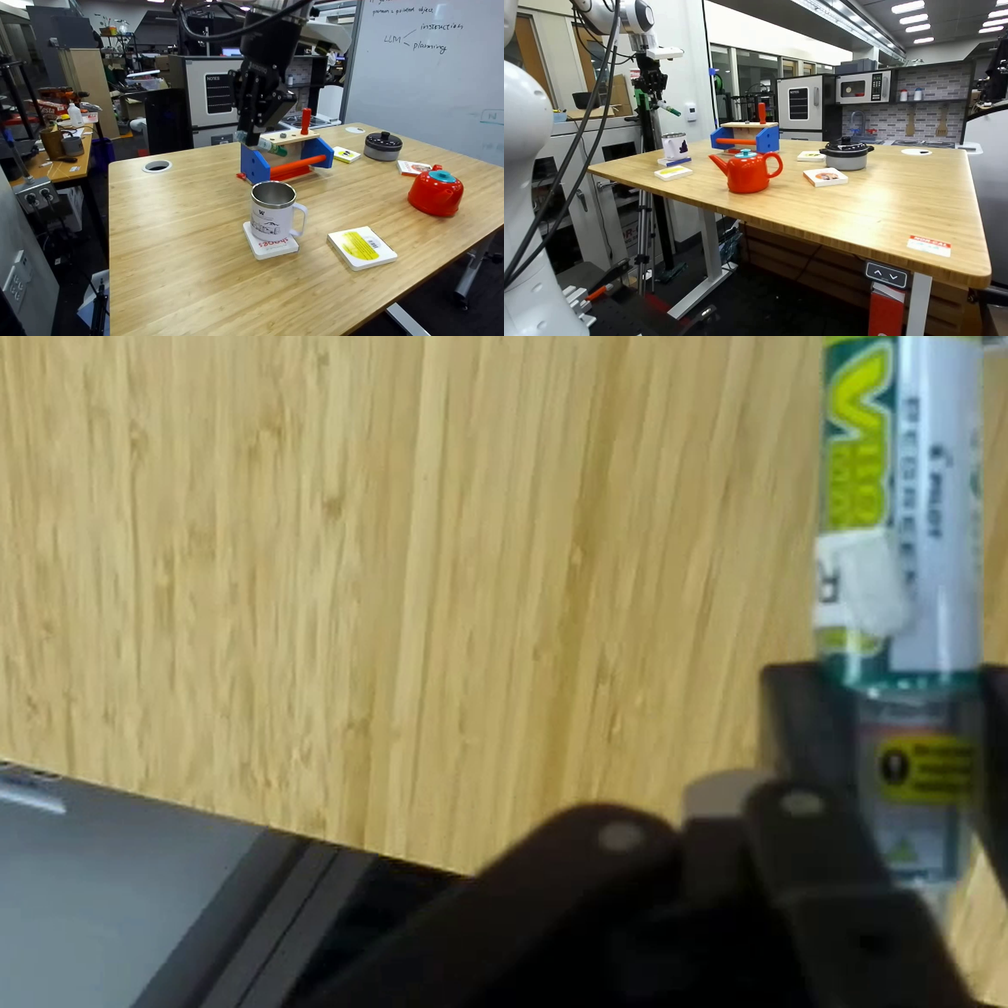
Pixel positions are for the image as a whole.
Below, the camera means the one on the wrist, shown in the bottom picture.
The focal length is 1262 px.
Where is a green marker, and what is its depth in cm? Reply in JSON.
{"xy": [903, 437], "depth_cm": 17.3}
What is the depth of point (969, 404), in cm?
17.8
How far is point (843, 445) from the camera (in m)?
0.178
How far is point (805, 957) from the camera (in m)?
0.096
